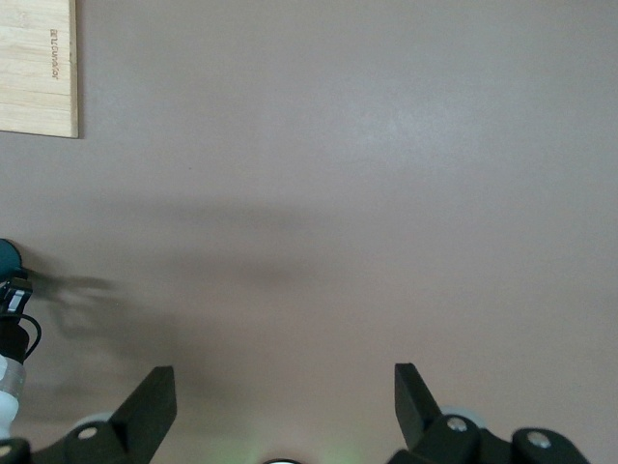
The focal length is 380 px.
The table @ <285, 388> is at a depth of 0.655 m.
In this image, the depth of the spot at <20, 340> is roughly 0.504 m.
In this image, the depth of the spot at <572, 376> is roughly 0.620 m.
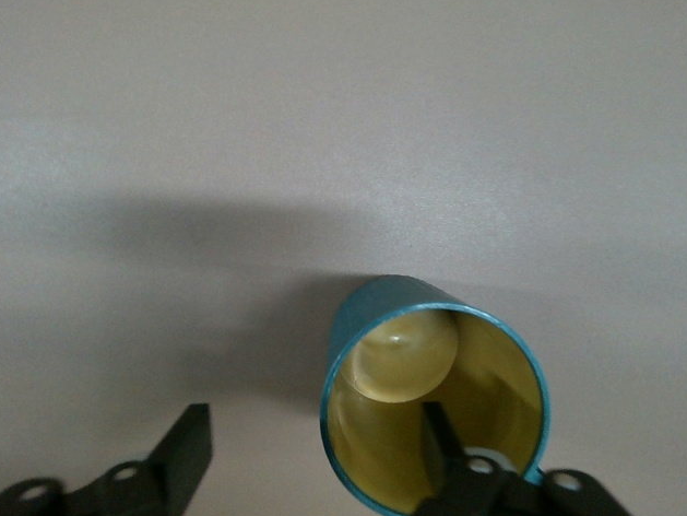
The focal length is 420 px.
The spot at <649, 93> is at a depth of 0.230 m.
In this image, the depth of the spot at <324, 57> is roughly 0.223 m.
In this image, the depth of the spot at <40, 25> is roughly 0.217 m.
